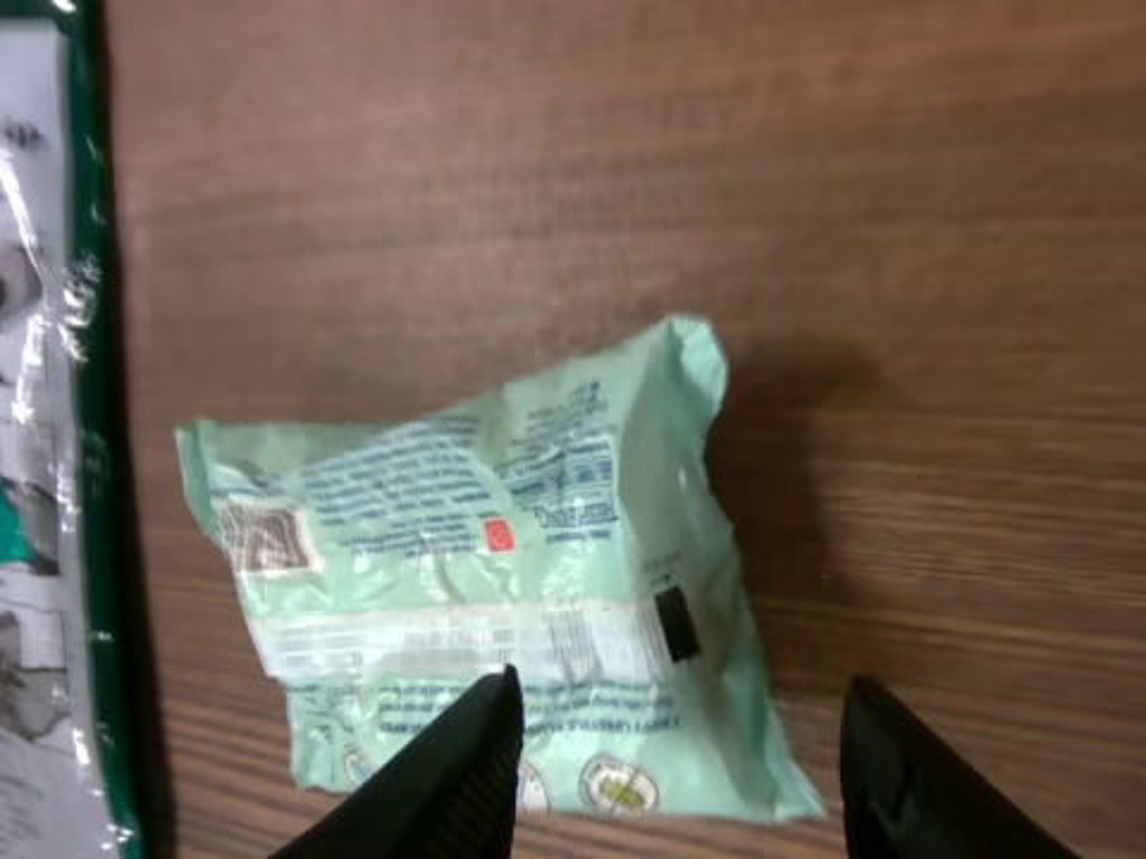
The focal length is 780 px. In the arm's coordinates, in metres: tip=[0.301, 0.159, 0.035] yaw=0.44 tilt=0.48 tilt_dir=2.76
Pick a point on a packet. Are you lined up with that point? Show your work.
Packet: at (478, 538)
Going straight down, the gripper lands at: (754, 620)
Error right in the image ≈ -0.040 m
Error up in the image ≈ 0.016 m
Image right, in the arm's axes = (cos(yaw), sin(yaw)) = (cos(0.44), sin(0.44)) = (0.905, 0.426)
Image up, in the arm's axes = (-sin(yaw), cos(yaw)) = (-0.426, 0.905)
Move = error right × image right + error up × image up = -0.040 × (0.905, 0.426) + 0.016 × (-0.426, 0.905) = (-0.043, -0.003) m
New position = tip + move = (0.301, 0.159) + (-0.043, -0.003) = (0.258, 0.156) m
Distance to move = √((-0.043)² + (-0.003)²) = 0.043 m
Lined up (within 0.02 m)? 0.043 ≥ 0.02, so no
